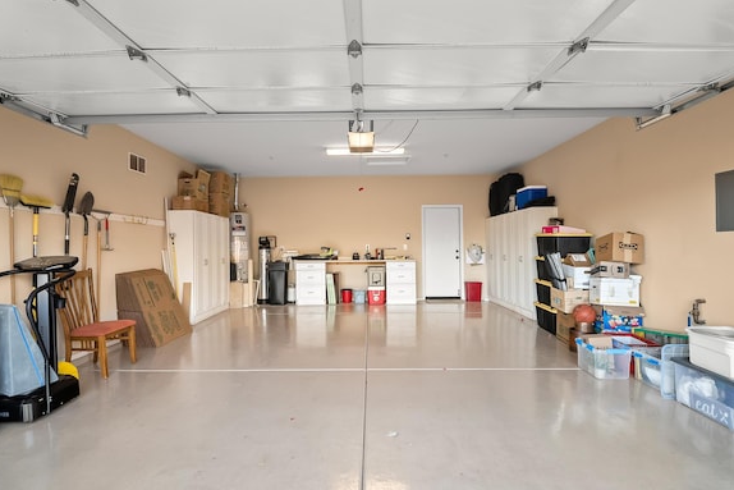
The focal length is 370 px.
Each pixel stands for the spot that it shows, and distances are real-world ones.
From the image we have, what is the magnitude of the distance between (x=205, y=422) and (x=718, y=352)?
3.39 meters

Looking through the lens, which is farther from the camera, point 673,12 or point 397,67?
point 397,67

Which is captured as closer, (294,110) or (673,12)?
(673,12)

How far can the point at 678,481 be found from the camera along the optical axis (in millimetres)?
1798

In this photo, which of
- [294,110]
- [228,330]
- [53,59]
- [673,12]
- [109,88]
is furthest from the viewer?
[228,330]

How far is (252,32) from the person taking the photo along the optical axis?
2100 millimetres

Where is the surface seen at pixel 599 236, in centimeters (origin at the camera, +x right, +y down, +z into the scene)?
(284, -11, 456)

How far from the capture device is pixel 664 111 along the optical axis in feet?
11.0

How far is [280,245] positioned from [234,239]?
3.26 ft

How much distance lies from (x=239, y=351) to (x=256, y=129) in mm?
2641

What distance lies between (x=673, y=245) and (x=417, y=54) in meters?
3.04

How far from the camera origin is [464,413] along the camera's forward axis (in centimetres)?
251

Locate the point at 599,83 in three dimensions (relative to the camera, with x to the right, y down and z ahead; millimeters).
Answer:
(1762, -1223, 2847)

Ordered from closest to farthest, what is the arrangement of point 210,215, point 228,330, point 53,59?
1. point 53,59
2. point 228,330
3. point 210,215

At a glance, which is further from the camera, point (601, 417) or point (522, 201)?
point (522, 201)

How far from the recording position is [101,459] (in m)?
1.98

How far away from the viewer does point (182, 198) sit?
534cm

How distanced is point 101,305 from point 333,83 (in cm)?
344

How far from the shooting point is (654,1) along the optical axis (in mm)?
1868

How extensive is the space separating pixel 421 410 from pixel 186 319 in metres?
3.71

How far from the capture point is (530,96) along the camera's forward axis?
3079 mm

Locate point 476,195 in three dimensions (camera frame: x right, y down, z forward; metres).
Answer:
(2.25, -1.03, 7.66)

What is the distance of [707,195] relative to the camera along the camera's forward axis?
124 inches
